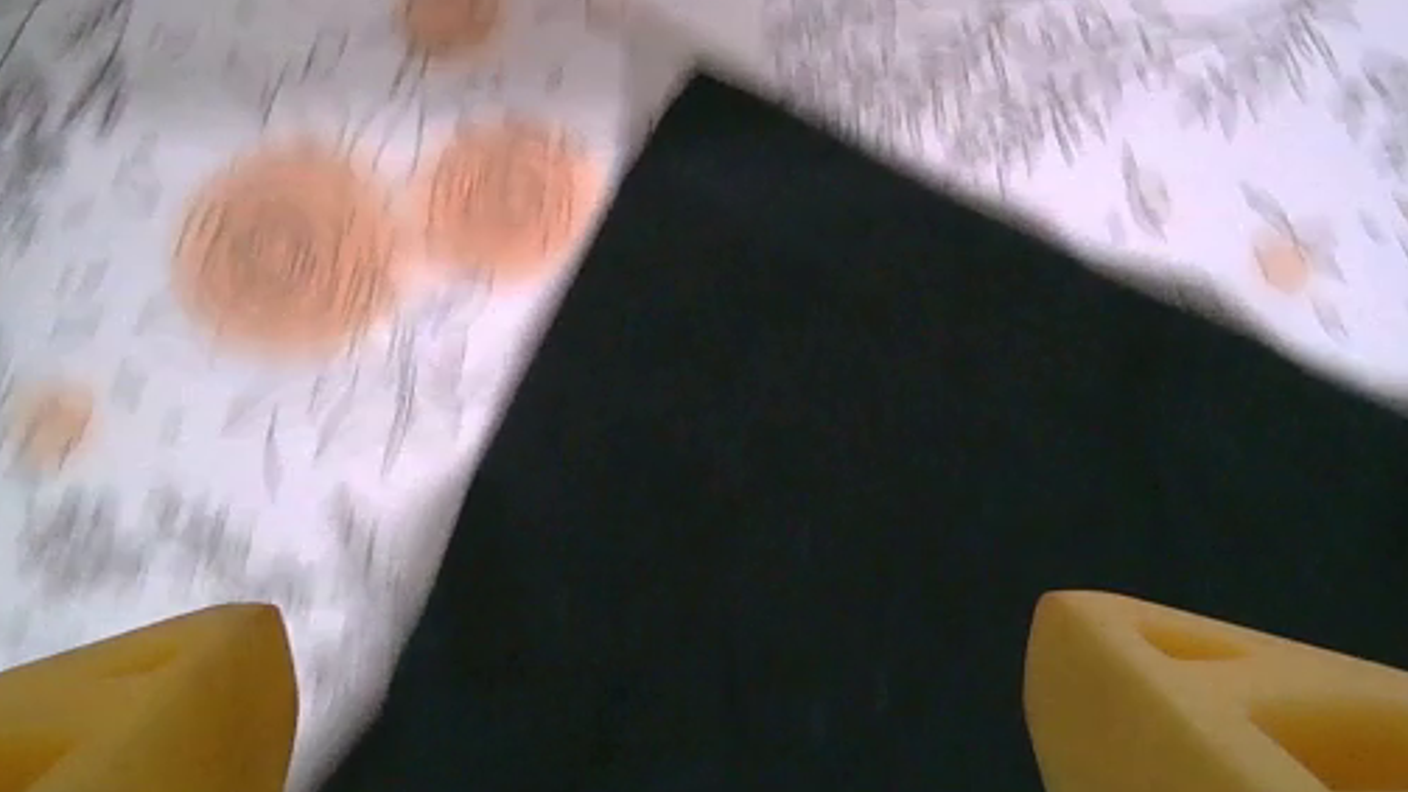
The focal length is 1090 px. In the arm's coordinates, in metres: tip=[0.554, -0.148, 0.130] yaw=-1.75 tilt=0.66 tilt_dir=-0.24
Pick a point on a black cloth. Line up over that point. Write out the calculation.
Black cloth: pixel (911, 496)
Spot straight below the gripper: (631, 559)
Gap right in the image ≈ 0.051 m
Gap up in the image ≈ 0.009 m
Image right, in the arm's axes = (cos(yaw), sin(yaw)) = (cos(-1.75), sin(-1.75)) = (-0.178, -0.984)
Image up, in the arm's axes = (-sin(yaw), cos(yaw)) = (0.984, -0.178)
Move = gap right · image right + gap up · image up = 0.051 · (-0.178, -0.984) + 0.009 · (0.984, -0.178) = (0.000, -0.052) m
Goal = tip + move = (0.554, -0.148) + (0.000, -0.052) = (0.554, -0.200) m
Distance to move = √(0.000² + (-0.052)²) = 0.052 m
Already lined up (within 0.02 m)? 0.052 ≥ 0.02, so no
